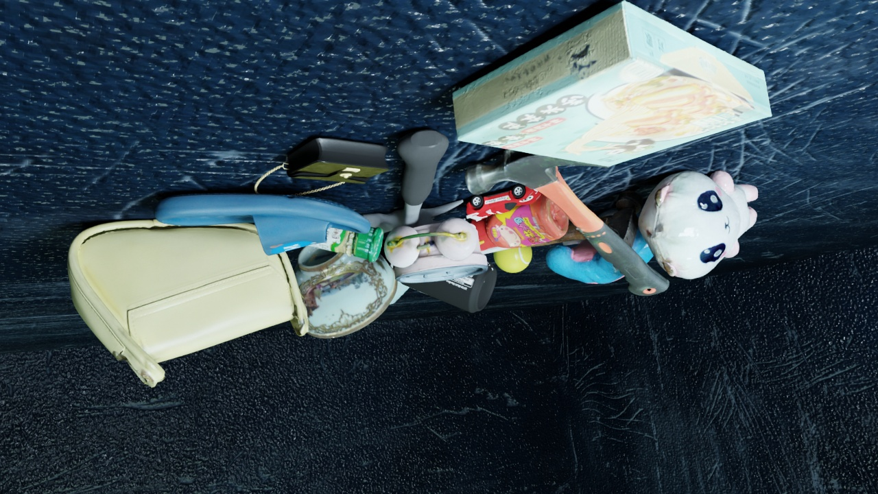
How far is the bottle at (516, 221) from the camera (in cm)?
84.1
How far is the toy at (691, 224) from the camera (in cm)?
80.3
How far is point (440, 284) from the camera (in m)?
0.905
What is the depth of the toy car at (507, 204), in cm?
77.0
